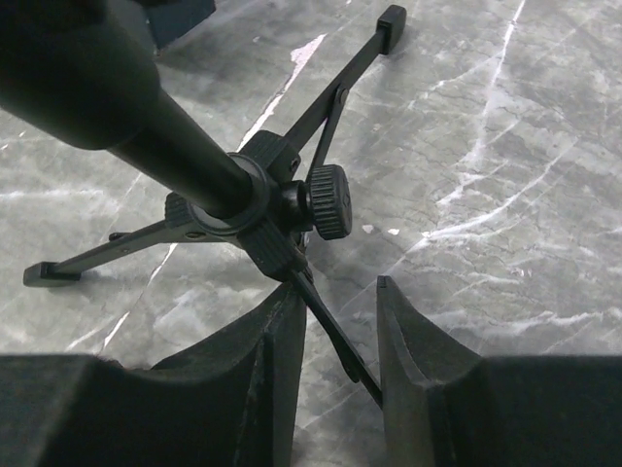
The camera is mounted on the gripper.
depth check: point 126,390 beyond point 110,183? no
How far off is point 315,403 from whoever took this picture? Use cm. 16.3
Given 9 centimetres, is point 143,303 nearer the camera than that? no
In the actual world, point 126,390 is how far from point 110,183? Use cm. 18.5
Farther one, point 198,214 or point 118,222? point 118,222
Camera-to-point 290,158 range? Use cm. 13.0
